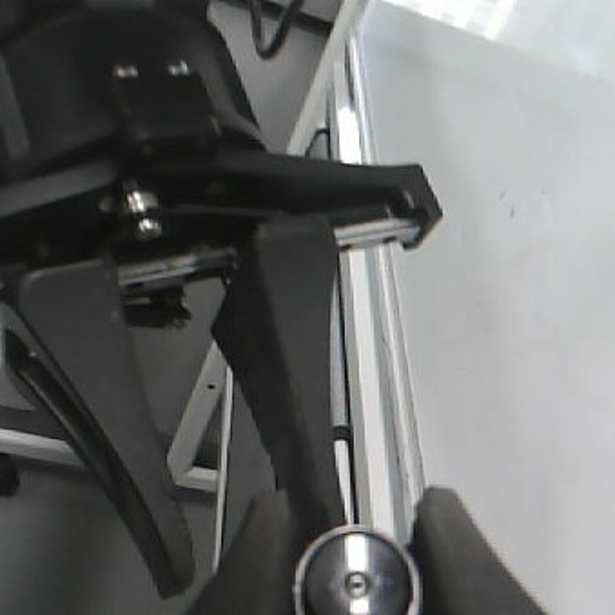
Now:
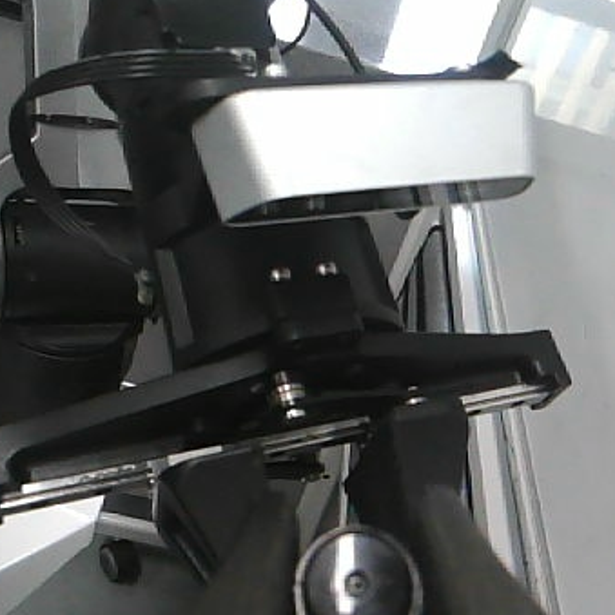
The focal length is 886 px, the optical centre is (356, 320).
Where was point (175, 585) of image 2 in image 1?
[53, 499]
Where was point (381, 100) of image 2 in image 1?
moved
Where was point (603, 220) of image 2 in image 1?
[489, 135]
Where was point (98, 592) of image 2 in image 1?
out of view
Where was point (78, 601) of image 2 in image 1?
out of view
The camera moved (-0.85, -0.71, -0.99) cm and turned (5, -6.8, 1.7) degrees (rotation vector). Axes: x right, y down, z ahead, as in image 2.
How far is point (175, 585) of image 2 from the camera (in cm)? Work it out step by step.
Same point in image 1: (53, 499)
Lens distortion: small
With the camera's turn undone = (53, 499) rotated by (-5, 6.8, -1.7) degrees = (168, 581)
Parallax in x = 168 - 175 = -7 px, too small to triangulate
Depth by eye ≈ 149.8 cm
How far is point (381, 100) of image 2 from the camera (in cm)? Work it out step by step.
Same point in image 1: it moved, so can't triangulate
Depth by eye ≈ 16.9 cm
